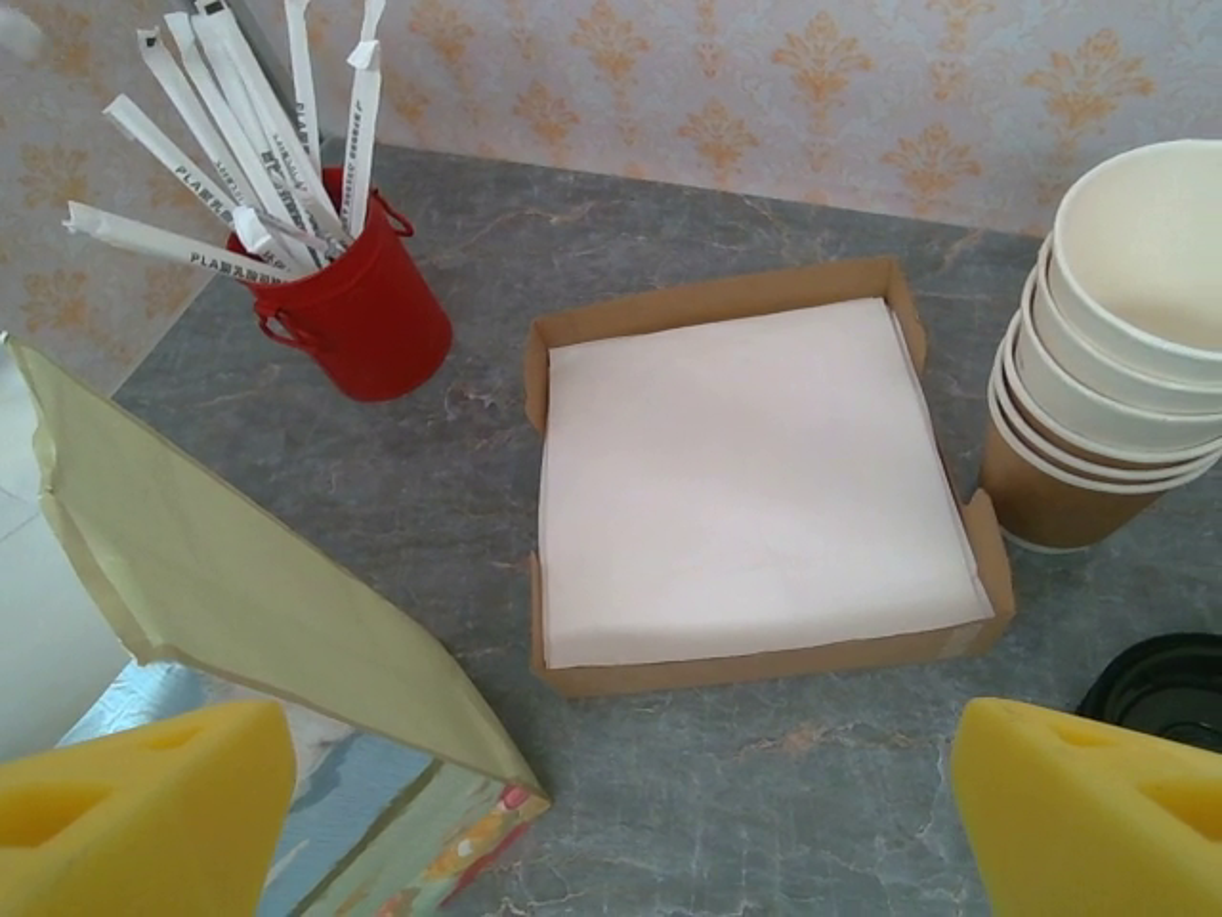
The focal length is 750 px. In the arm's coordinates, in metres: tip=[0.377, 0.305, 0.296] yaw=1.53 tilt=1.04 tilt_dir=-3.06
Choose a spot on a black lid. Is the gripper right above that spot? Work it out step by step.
Black lid: pixel (1159, 688)
Spot straight below the gripper: (754, 874)
Error right in the picture ≈ 0.165 m
Error up in the picture ≈ 0.058 m
Picture right, in the arm's axes = (cos(yaw), sin(yaw)) = (cos(1.53), sin(1.53)) = (0.041, 0.999)
Picture up, in the arm's axes = (-sin(yaw), cos(yaw)) = (-0.999, 0.041)
Move = error right × picture right + error up × picture up = 0.165 × (0.041, 0.999) + 0.058 × (-0.999, 0.041) = (-0.051, 0.167) m
New position = tip + move = (0.377, 0.305) + (-0.051, 0.167) = (0.326, 0.472) m
Distance to move = √((-0.051)² + 0.167²) = 0.175 m
Lined up (within 0.02 m)? 0.175 ≥ 0.02, so no
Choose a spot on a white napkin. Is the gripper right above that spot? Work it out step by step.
White napkin: pixel (745, 497)
Spot straight below the gripper: (754, 874)
Error right in the picture ≈ 0.014 m
Error up in the picture ≈ 0.167 m
Picture right, in the arm's axes = (cos(yaw), sin(yaw)) = (cos(1.53), sin(1.53)) = (0.041, 0.999)
Picture up, in the arm's axes = (-sin(yaw), cos(yaw)) = (-0.999, 0.041)
Move = error right × picture right + error up × picture up = 0.014 × (0.041, 0.999) + 0.167 × (-0.999, 0.041) = (-0.166, 0.021) m
New position = tip + move = (0.377, 0.305) + (-0.166, 0.021) = (0.211, 0.326) m
Distance to move = √((-0.166)² + 0.021²) = 0.167 m
Lined up (within 0.02 m)? 0.167 ≥ 0.02, so no
